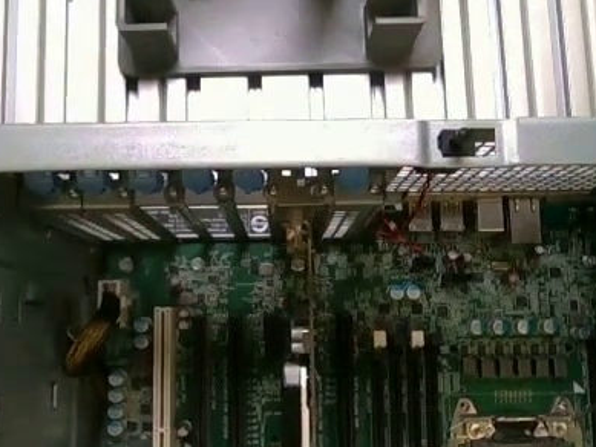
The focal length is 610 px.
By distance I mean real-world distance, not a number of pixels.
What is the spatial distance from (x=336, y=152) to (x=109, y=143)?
77 millimetres

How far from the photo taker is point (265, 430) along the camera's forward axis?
335 mm

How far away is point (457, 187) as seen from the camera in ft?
1.024

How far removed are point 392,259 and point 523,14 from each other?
0.632 ft

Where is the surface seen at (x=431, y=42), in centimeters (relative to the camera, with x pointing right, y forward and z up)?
(8.5, 39.6, 11.7)

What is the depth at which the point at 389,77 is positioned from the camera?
39.6 centimetres

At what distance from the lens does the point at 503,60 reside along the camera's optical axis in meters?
0.402

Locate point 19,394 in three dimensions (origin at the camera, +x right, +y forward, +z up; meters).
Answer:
(-0.115, 0.241, -0.071)

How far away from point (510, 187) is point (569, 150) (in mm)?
108

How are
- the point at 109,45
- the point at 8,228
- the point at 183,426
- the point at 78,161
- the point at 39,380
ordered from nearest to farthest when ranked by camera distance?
the point at 78,161 → the point at 8,228 → the point at 39,380 → the point at 183,426 → the point at 109,45

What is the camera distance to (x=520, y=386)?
13.51 inches

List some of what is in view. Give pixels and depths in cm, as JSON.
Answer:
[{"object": "gpu", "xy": [302, 412], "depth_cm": 27.1}]

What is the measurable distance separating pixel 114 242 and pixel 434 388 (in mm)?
200

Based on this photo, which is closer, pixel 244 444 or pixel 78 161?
pixel 78 161

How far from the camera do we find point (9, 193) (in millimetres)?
234

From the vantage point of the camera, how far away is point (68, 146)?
0.203 m

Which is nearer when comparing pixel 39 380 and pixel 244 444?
pixel 39 380

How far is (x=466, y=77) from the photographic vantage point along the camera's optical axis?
399 millimetres
